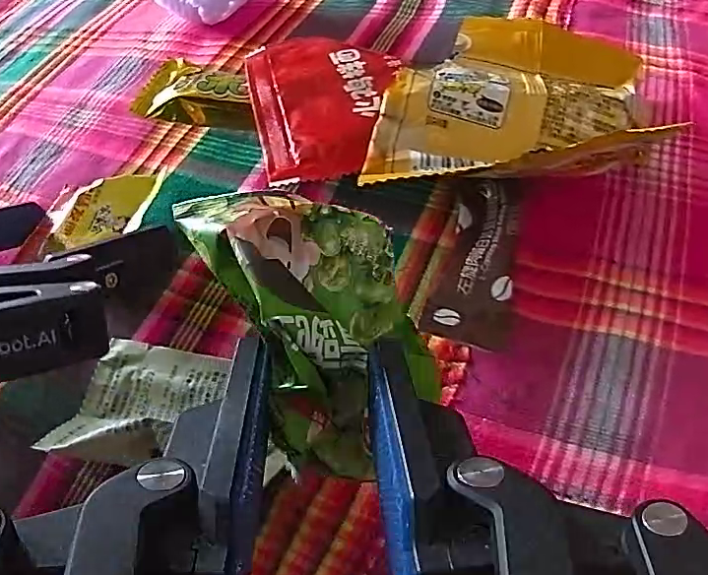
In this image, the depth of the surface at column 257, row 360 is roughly 11.2 centimetres.
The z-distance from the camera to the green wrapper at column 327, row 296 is 12.2 centimetres.
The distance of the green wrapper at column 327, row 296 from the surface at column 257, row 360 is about 2.0 centimetres.
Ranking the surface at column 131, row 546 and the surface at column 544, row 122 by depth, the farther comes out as the surface at column 544, row 122.
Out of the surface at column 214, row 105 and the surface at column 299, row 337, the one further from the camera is the surface at column 214, row 105.
